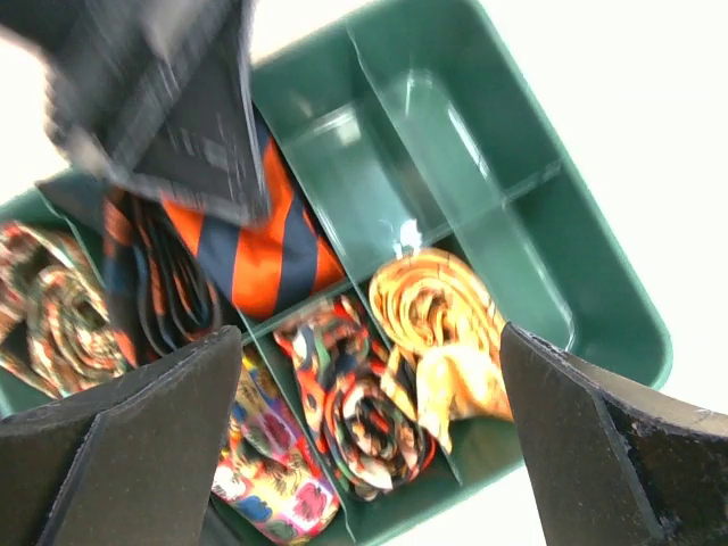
the multicoloured coil at (364, 410) distance from viewpoint ... 22.6 cm
depth to the yellow-orange coil at (438, 307) ... 23.2 cm
measured depth of the spot at pixel (273, 110) ... 26.6 cm
more distant: the spot at pixel (585, 254) or the spot at pixel (124, 389) ... The spot at pixel (585, 254)
range to the spot at pixel (195, 346) ... 12.1 cm
Distance (the spot at pixel (273, 110), the multicoloured coil at (364, 410)) ... 18.0 cm
